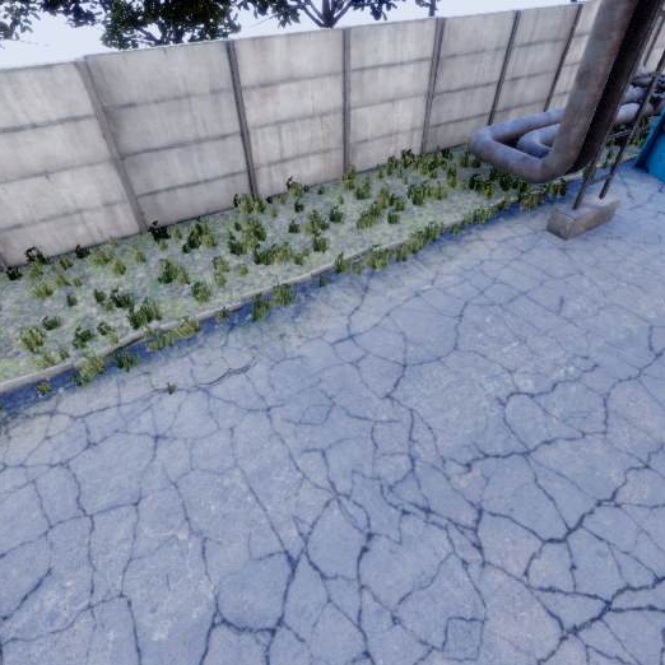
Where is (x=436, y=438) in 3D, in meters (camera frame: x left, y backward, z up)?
(-1.49, -5.89, -1.49)

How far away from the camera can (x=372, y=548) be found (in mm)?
4945

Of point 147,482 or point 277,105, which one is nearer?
point 147,482

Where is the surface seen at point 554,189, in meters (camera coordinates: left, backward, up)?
(-6.07, -10.73, 3.93)

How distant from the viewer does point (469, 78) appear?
1180 cm

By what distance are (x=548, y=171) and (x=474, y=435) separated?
22.3ft

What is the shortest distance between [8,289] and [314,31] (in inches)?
342

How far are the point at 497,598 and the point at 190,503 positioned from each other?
12.3ft

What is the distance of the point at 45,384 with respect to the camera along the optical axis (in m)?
6.54

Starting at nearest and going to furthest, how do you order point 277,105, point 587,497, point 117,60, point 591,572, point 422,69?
point 591,572
point 587,497
point 117,60
point 277,105
point 422,69

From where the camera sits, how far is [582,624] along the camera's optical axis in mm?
4383

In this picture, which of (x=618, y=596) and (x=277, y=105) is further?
(x=277, y=105)

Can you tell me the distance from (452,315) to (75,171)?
816 centimetres

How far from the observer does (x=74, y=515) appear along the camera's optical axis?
5322 millimetres

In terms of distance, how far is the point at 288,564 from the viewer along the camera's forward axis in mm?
4859

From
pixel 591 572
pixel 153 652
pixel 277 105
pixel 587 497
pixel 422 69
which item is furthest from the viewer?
pixel 422 69

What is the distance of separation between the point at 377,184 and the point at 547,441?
8395mm

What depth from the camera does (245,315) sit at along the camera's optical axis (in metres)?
7.80

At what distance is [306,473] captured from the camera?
560cm

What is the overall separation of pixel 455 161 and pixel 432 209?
3360 mm

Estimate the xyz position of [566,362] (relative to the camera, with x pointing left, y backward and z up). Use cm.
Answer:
(-392, -679, -48)

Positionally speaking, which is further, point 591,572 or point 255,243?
point 255,243

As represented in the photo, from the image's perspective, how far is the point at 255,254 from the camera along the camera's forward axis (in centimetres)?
871
